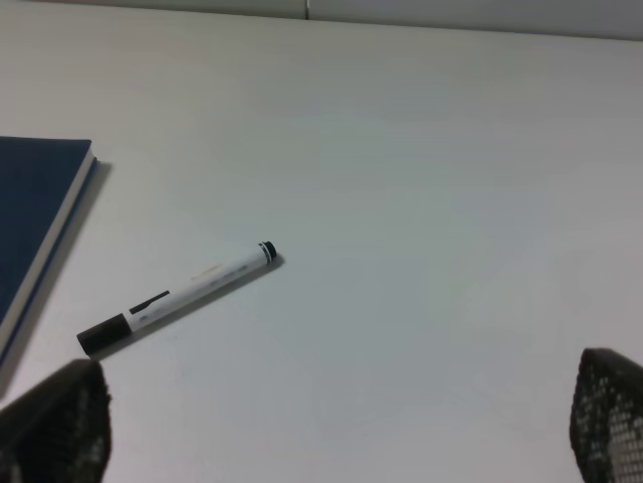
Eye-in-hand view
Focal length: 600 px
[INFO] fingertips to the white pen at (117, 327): 31.2 centimetres
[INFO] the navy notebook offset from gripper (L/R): left: 21.8 centimetres
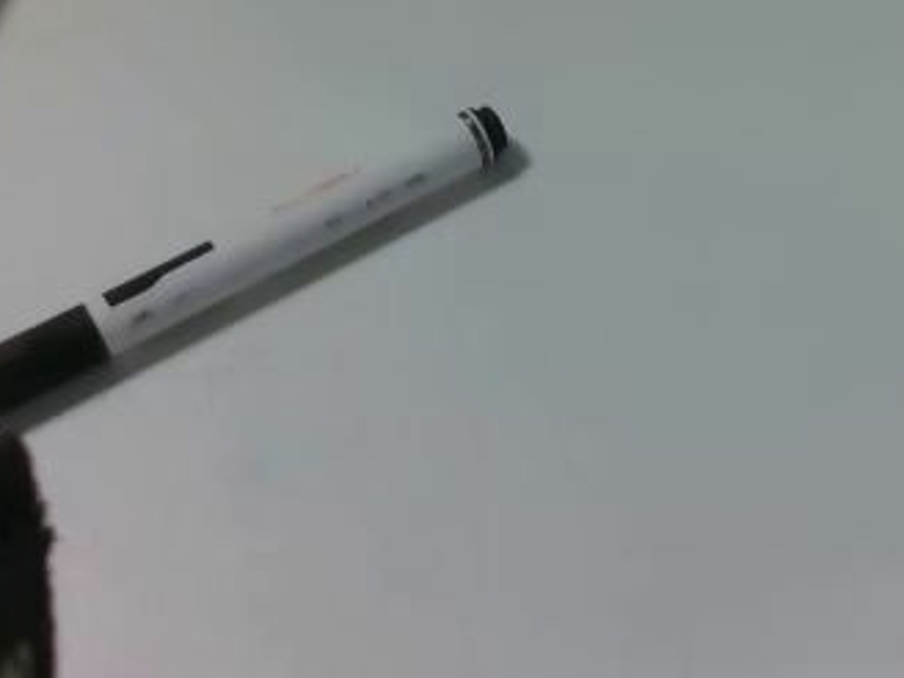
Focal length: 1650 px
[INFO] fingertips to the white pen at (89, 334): 31.1 centimetres
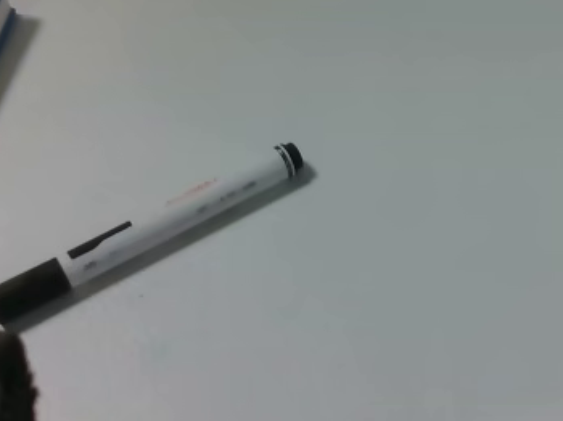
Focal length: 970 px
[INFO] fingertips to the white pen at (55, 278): 31.1 centimetres
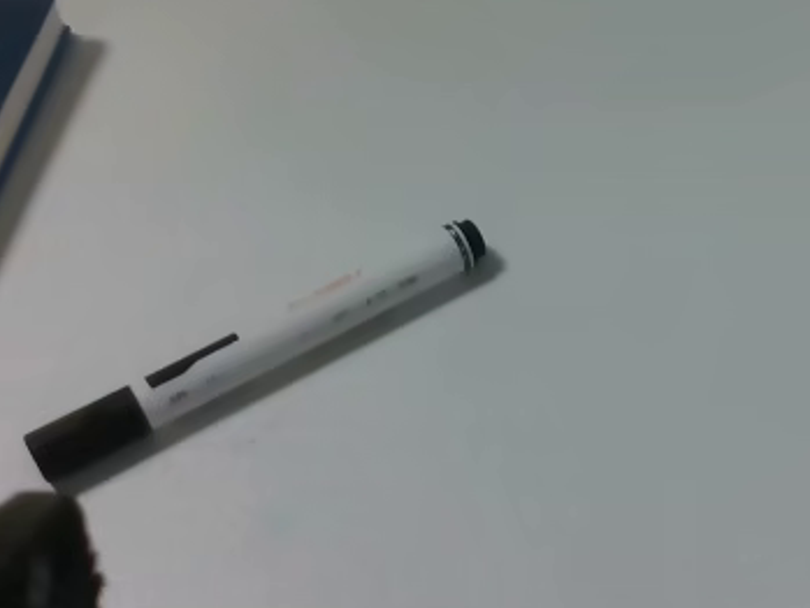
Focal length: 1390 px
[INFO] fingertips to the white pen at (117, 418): 31.1 centimetres
